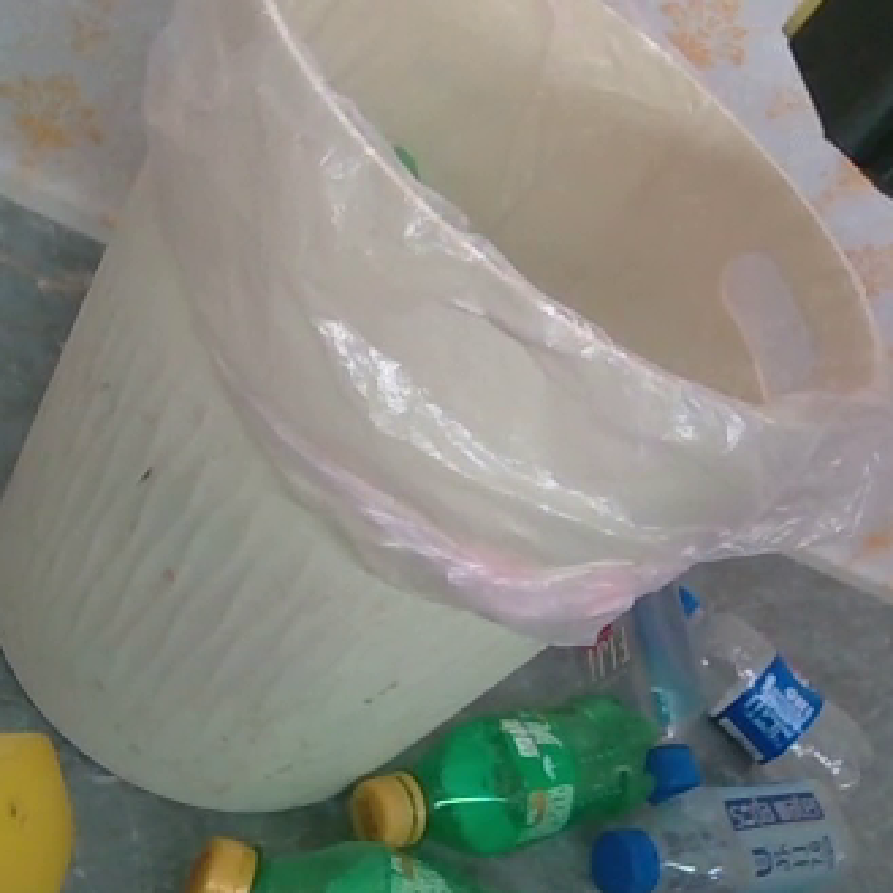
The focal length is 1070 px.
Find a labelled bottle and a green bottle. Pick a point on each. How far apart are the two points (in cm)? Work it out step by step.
Labelled bottle: at (764, 704), depth ≈ 64.1 cm
Green bottle: at (506, 780), depth ≈ 47.5 cm
Gap in the image plane ≈ 14.6 cm
Depth gap = 64.1 − 47.5 = 16.6 cm
Total distance = √(gap in the image plane² + depth gap²) = √(14.6² + 16.6²) = 22.1 cm
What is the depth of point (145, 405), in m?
0.332
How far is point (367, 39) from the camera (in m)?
0.443
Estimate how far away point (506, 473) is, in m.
0.284
